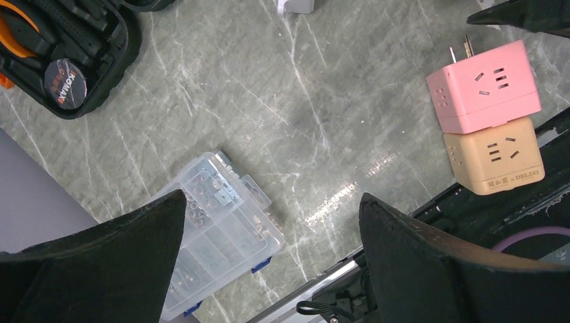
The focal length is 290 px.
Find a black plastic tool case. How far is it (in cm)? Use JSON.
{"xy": [101, 67], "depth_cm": 33.1}
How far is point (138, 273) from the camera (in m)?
0.10
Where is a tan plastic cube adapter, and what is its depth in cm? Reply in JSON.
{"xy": [494, 161], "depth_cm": 24.7}
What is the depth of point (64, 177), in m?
0.39
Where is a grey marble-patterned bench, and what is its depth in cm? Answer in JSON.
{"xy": [289, 114], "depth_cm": 32.2}
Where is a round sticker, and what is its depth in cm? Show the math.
Location: (65, 85)
Edges: (49, 65), (82, 102)
Apparent span = √((82 - 49)² + (102 - 65)²) = 50 px
Real span ≈ 5.3 cm
Depth = focal length · real span / apparent span = 290 · 5.3 / 50 = 30.7 cm
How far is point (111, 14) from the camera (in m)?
0.30
